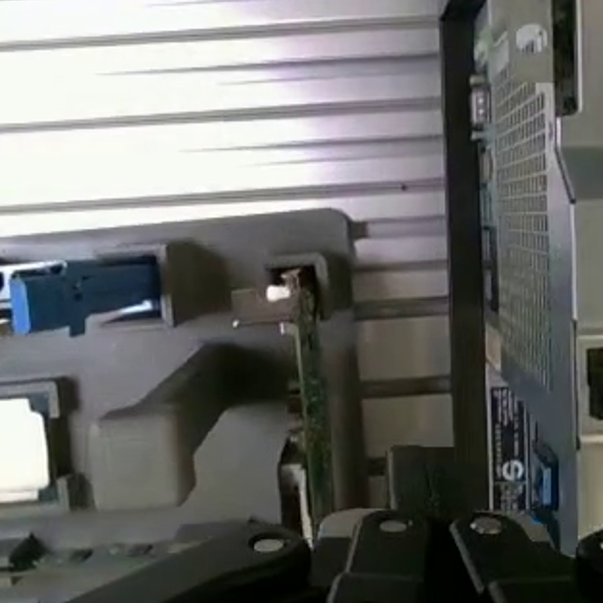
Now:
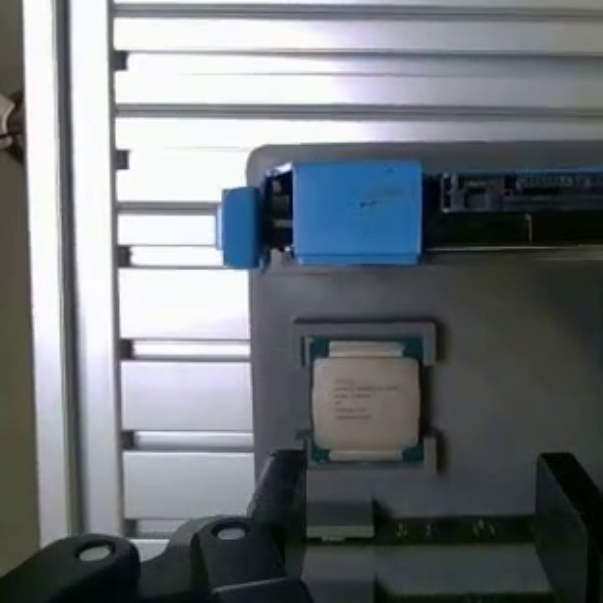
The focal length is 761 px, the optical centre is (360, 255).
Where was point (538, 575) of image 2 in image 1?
hidden
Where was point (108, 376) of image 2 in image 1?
out of view
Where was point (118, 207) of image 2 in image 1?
out of view
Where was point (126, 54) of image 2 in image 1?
out of view
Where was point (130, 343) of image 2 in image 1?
out of view
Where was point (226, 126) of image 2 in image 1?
out of view
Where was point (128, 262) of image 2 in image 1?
out of view
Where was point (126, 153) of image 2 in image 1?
out of view
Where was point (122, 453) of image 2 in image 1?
out of view
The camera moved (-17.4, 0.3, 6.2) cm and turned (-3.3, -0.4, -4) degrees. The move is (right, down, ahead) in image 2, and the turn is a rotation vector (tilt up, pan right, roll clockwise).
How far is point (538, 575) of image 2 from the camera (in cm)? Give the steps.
Match in image 1: hidden, so can't triangulate
Depth ≈ 31.8 cm
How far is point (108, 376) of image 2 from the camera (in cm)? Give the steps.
Match in image 1: out of view, so can't triangulate
Depth ≈ 32.1 cm
